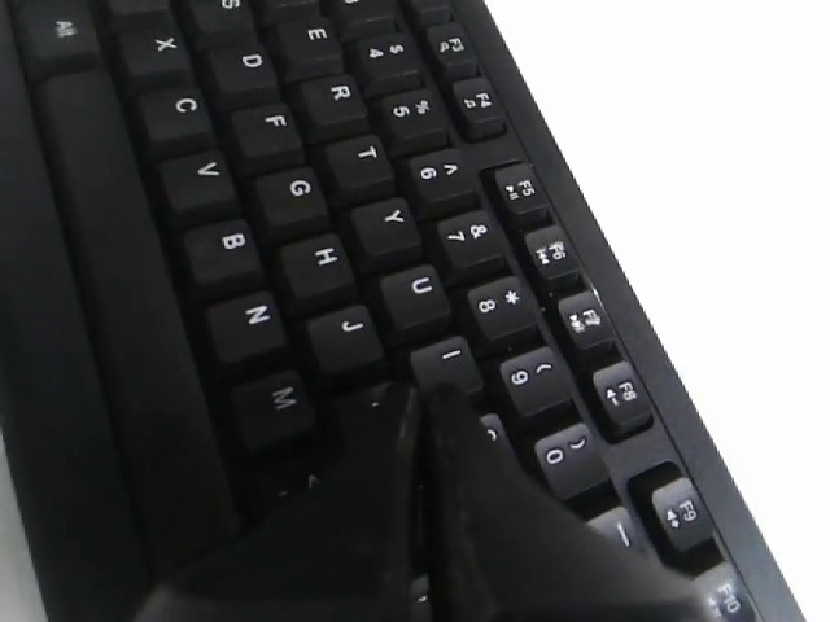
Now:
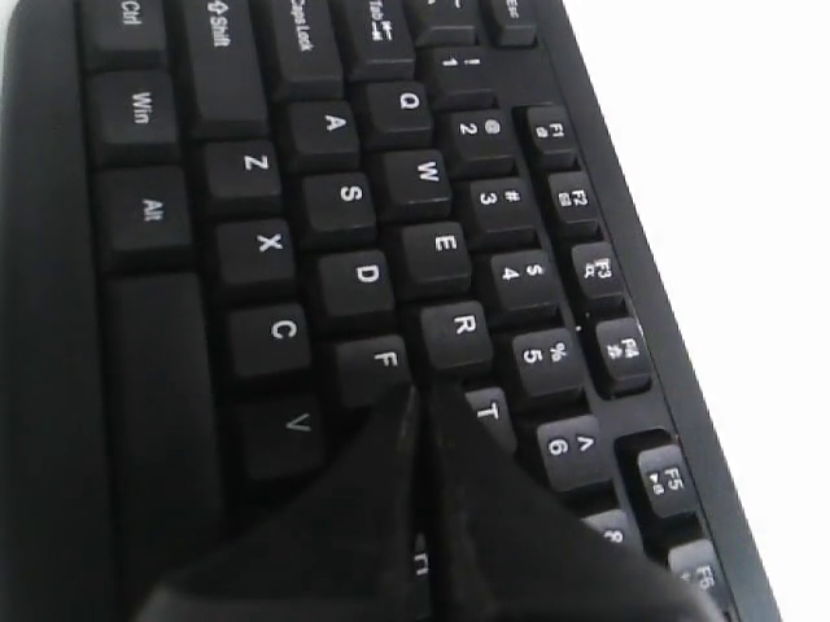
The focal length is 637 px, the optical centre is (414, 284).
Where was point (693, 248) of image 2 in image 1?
[552, 48]
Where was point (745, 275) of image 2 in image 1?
[600, 66]
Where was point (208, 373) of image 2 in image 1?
[127, 141]
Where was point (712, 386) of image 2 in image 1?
[578, 152]
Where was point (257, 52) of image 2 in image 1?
out of view
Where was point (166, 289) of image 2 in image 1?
[84, 84]
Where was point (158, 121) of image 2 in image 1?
out of view
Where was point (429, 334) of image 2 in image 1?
[310, 101]
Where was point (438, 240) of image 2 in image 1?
[310, 33]
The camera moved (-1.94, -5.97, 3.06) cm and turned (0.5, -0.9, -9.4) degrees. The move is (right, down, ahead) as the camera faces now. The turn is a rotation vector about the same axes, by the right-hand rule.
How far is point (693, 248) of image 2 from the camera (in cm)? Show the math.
In image 1: (552, 48)
Lens distortion: small
With the camera's turn undone = (552, 48) rotated by (-0.5, 0.9, 9.4) degrees = (598, 80)
Disparity in y = 80 - 248 = -168 px
Pixels from centre = 80 - 284 = -204 px
Depth = (focal length · move down - pixels from centre · move ahead) / disparity = (637 · (-5.97) - (-204) · 3.06) / (-168) = (-3802.89 - (-624.24)) / (-168) = -3178.65 / (-168) = 18.9 cm
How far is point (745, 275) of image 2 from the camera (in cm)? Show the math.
In image 1: (600, 66)
Lens distortion: small
With the camera's turn undone = (600, 66) rotated by (-0.5, 0.9, 9.4) degrees = (643, 105)
Disparity in y = 105 - 275 = -170 px
Pixels from centre = 105 - 284 = -179 px
Depth = (focal length · move down - pixels from centre · move ahead) / disparity = (637 · (-5.97) - (-179) · 3.06) / (-170) = (-3802.89 - (-547.74)) / (-170) = -3255.15 / (-170) = 19.1 cm
